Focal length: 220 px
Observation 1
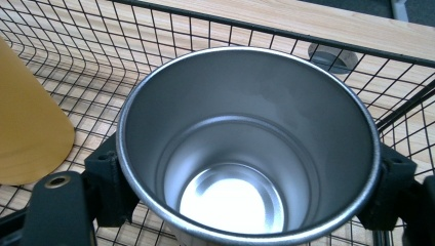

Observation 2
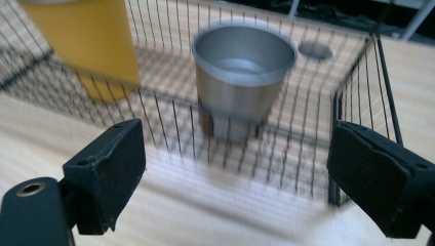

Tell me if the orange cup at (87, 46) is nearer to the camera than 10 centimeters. No
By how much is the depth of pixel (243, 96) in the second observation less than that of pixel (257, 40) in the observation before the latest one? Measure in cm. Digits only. 7.8
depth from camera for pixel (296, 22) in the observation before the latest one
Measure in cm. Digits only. 25.0
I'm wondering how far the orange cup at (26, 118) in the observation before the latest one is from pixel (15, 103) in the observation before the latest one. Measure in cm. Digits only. 1.1
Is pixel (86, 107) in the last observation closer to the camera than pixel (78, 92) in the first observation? No
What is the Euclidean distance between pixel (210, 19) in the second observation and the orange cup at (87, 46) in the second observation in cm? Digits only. 22.9
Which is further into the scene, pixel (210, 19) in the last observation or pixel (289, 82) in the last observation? pixel (210, 19) in the last observation
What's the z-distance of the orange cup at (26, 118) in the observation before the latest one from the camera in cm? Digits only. 11.9
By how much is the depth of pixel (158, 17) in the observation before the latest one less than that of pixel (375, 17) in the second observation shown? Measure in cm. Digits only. 143.7
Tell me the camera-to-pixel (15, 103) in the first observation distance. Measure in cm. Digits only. 11.1
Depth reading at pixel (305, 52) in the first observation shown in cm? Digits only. 22.7
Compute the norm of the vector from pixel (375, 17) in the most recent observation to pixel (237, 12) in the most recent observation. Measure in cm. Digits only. 185.7
